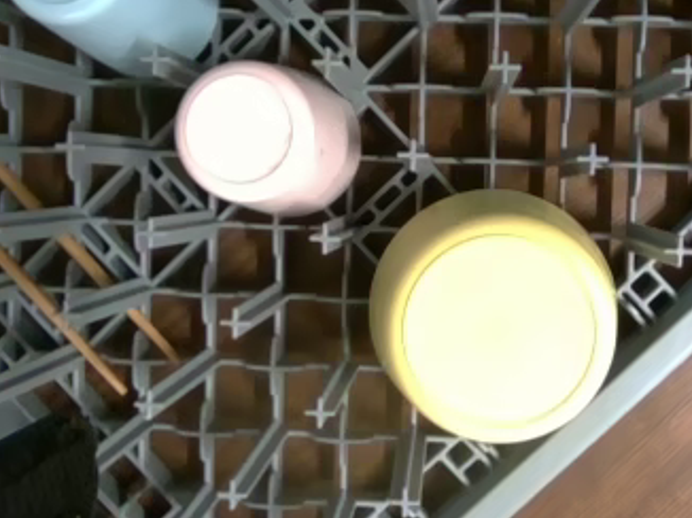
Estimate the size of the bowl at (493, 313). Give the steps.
Real span ≈ 11.1 cm
Edges: (493, 190), (493, 444)
Span in the image = 444 − 190 = 254 px
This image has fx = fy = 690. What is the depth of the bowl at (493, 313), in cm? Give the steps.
Distance from the camera = focal length × real span ÷ span in the image = 690 × 11.1 ÷ 254 = 30.2 cm
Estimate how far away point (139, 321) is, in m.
0.370
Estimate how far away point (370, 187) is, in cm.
37.1
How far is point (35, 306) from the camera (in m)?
0.375
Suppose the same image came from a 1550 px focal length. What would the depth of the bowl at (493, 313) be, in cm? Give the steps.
Distance from the camera = focal length × real span ÷ span in the image = 1550 × 11.1 ÷ 254 = 67.7 cm
